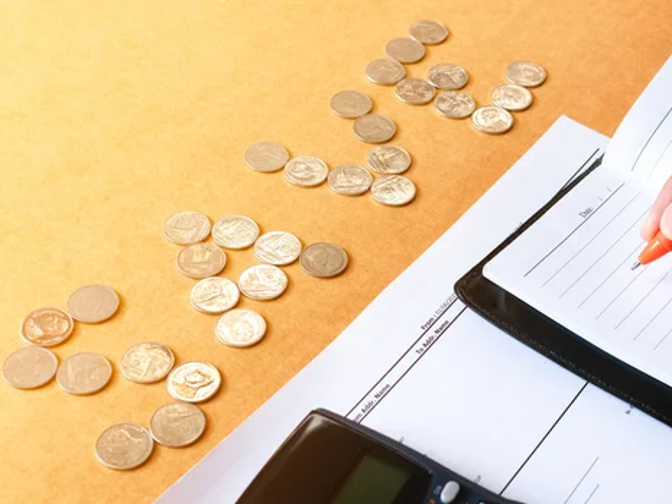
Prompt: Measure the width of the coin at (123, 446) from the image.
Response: 2.0 cm

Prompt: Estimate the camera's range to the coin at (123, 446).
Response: 43.7 cm

